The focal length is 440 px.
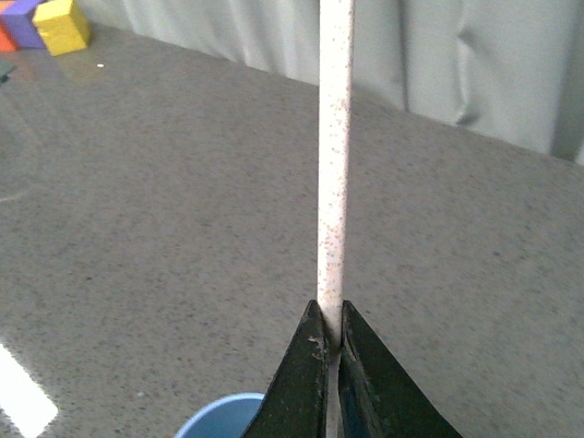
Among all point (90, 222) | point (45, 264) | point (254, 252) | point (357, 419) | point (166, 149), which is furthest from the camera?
point (166, 149)

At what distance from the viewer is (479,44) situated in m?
0.383

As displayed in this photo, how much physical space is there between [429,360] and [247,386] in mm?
133

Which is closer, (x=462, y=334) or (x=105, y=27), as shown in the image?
(x=462, y=334)

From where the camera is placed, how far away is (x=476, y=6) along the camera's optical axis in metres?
0.356

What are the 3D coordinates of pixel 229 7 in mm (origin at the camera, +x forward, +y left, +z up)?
(542, 79, 267)

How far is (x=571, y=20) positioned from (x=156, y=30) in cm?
56.1

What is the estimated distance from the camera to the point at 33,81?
2.182 feet

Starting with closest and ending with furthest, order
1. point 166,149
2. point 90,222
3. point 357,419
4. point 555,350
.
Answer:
point 357,419, point 555,350, point 90,222, point 166,149

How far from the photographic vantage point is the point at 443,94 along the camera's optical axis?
0.456 m

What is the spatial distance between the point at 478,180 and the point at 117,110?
17.87 inches

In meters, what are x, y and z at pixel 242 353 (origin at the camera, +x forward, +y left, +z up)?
(0.336, 0.038, -0.104)

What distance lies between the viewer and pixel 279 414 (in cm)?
6.6

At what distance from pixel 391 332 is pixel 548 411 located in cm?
10.9

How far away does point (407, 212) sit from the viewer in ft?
1.308

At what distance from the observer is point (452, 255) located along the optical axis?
14.33 inches

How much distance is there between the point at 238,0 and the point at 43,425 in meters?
0.483

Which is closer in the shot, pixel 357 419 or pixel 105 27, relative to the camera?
pixel 357 419

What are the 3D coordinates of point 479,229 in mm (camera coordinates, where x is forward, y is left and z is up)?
(375, -161, -9)

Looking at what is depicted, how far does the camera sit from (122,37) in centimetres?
70.6

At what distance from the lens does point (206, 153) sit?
0.491 m

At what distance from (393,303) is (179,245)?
0.668 feet

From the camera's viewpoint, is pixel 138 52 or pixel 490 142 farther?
pixel 138 52
